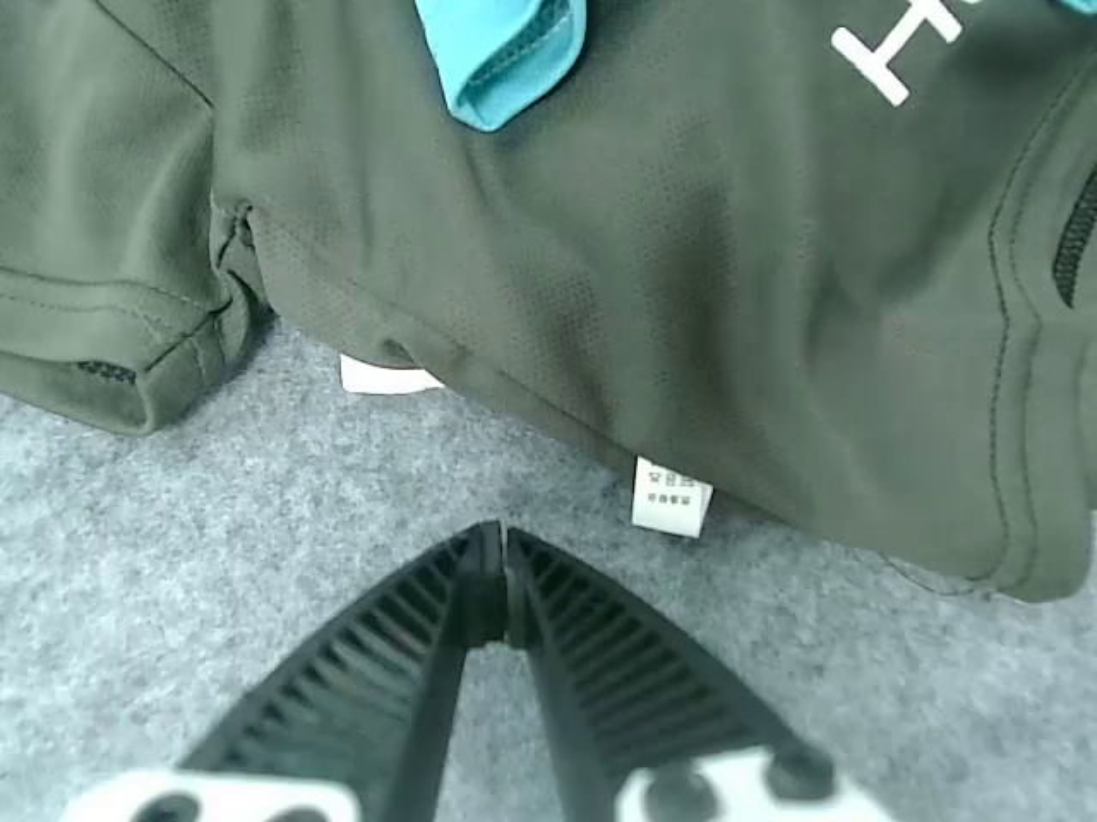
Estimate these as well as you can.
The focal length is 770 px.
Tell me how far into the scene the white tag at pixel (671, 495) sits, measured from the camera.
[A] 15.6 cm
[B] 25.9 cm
A
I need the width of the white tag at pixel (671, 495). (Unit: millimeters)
16 mm
